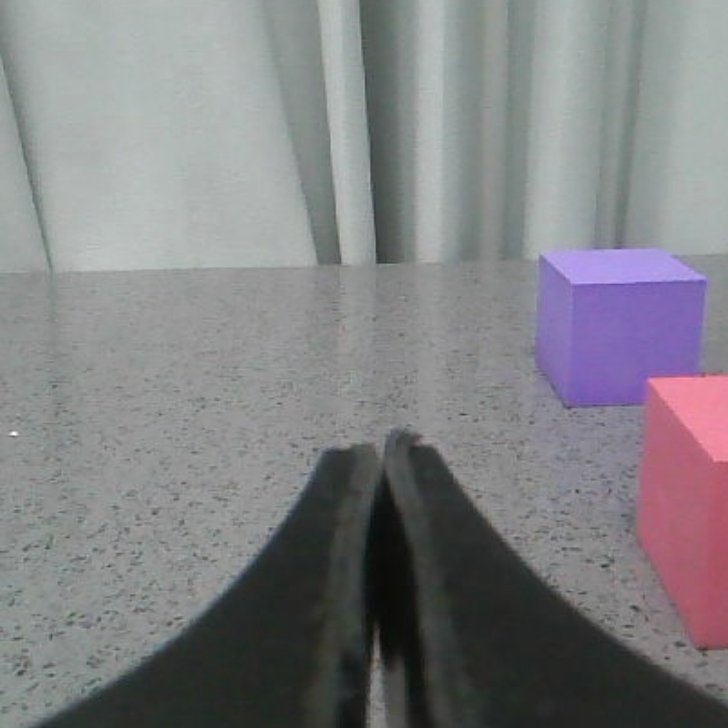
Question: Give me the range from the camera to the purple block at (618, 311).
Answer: 16 inches

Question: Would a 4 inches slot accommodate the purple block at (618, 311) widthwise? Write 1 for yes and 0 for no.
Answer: 1

